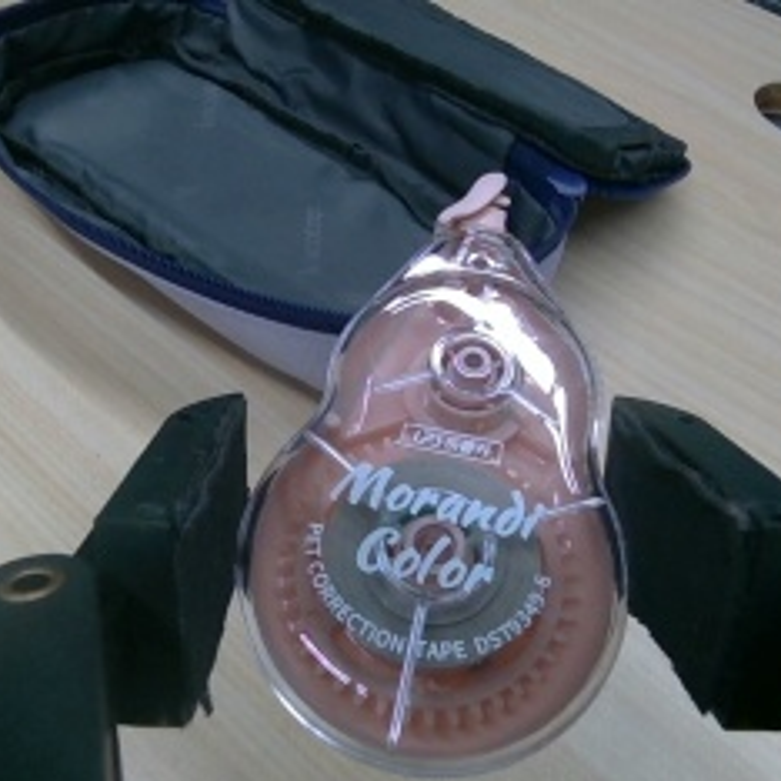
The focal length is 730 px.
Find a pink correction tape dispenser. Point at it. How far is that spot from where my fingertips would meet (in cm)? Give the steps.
Where the fingertips would meet: pixel (420, 442), depth ≈ 11.2 cm
Pink correction tape dispenser: pixel (435, 569), depth ≈ 8.3 cm
Forward = object depth − fingertip depth = 8.3 − 11.2 = -2.9 cm
Right of the fingertips ≈ 0.0 cm
Down from the fingertips ≈ 1.3 cm
Distance = √(forward² + right² + down²) = √((-2.9)² + 0.0² + 1.3²) = 3.2 cm
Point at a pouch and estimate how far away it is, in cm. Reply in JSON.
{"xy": [248, 141], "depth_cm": 29.5}
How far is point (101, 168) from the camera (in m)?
0.270
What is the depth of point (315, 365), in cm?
20.7
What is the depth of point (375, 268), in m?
0.263
